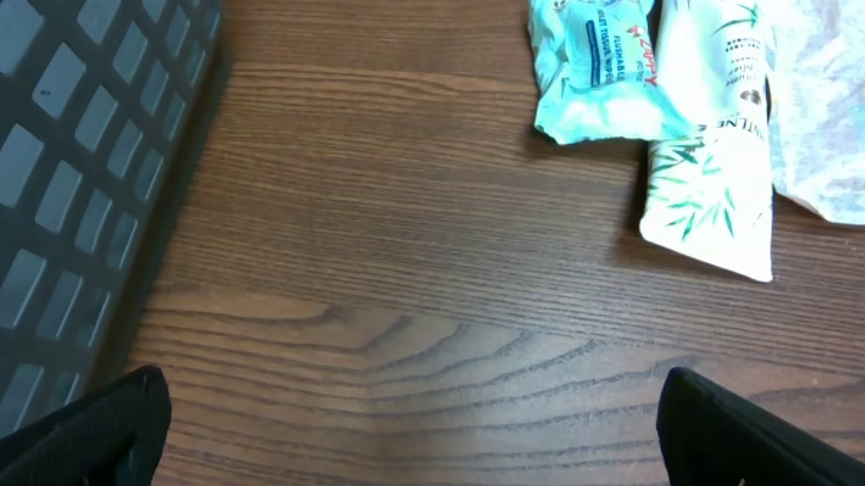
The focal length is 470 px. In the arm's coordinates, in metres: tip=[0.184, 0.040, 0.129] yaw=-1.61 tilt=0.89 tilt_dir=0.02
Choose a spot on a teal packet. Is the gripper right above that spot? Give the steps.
Teal packet: at (603, 102)
Where the gripper would land: (426, 422)
Offset right in the picture: about 0.098 m
Offset up in the picture: about 0.157 m
Picture right, in the arm's axes = (cos(yaw), sin(yaw)) = (cos(-1.61), sin(-1.61)) = (-0.039, -0.999)
Picture up, in the arm's axes = (-sin(yaw), cos(yaw)) = (0.999, -0.039)
Move = offset right * picture right + offset up * picture up = 0.098 * (-0.039, -0.999) + 0.157 * (0.999, -0.039) = (0.153, -0.104) m
Target = tip + move = (0.184, 0.040) + (0.153, -0.104) = (0.337, -0.064) m
Distance to move = sqrt(0.153^2 + (-0.104)^2) = 0.185 m
Lined up (within 0.02 m)? 0.185 >= 0.02, so no
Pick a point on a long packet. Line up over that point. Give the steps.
Long packet: at (707, 219)
Where the gripper would land: (426, 422)
Offset right in the picture: about 0.139 m
Offset up in the picture: about 0.091 m
Picture right, in the arm's axes = (cos(yaw), sin(yaw)) = (cos(-1.61), sin(-1.61)) = (-0.039, -0.999)
Picture up, in the arm's axes = (-sin(yaw), cos(yaw)) = (0.999, -0.039)
Move = offset right * picture right + offset up * picture up = 0.139 * (-0.039, -0.999) + 0.091 * (0.999, -0.039) = (0.085, -0.142) m
Target = tip + move = (0.184, 0.040) + (0.085, -0.142) = (0.269, -0.102) m
Distance to move = sqrt(0.085^2 + (-0.142)^2) = 0.165 m
Lined up already (within 0.02 m)? 0.165 >= 0.02, so no
